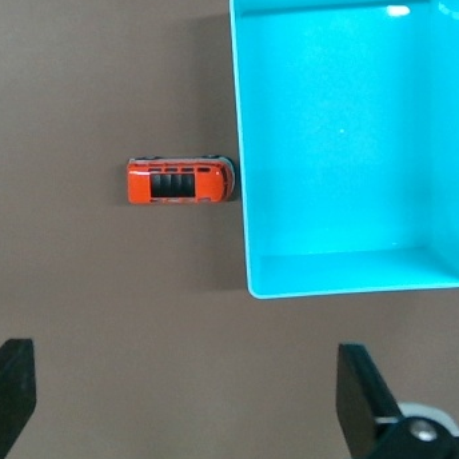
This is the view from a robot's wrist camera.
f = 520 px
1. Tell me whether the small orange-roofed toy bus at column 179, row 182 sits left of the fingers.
Yes.
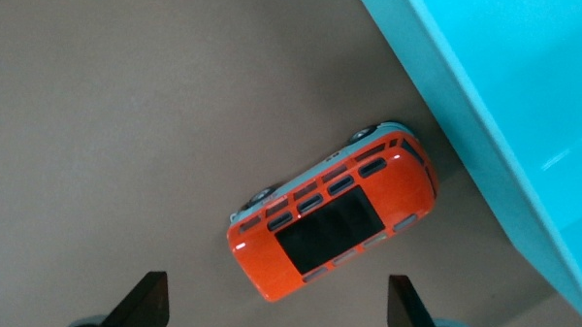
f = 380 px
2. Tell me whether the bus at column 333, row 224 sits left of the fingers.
No.
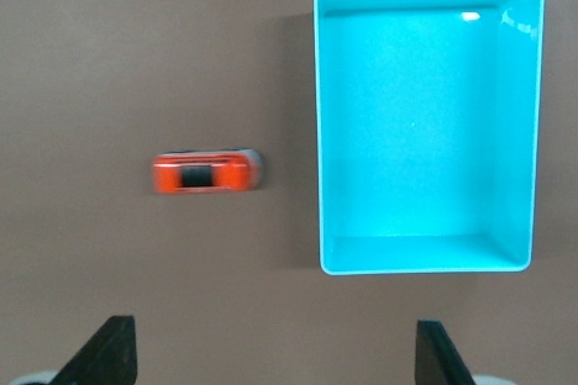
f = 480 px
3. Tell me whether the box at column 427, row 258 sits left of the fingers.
No.
